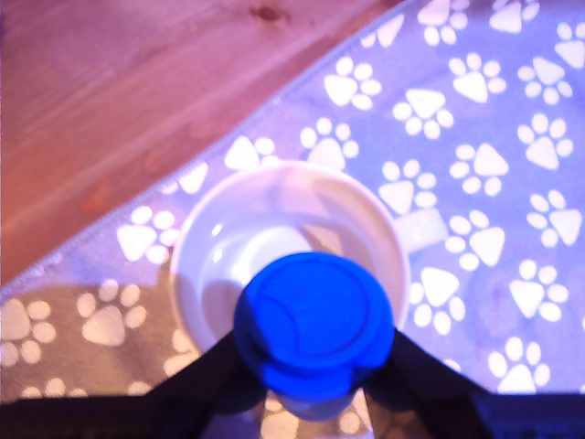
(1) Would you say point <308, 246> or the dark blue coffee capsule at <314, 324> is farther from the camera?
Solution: Point <308, 246>.
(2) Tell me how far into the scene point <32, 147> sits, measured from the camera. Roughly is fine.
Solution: 23 centimetres.
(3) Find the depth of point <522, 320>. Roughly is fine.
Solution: 22 centimetres.
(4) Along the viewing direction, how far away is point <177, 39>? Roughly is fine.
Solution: 25 centimetres.
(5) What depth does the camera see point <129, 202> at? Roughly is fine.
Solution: 22 centimetres.
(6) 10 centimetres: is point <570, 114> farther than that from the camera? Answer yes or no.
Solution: Yes.
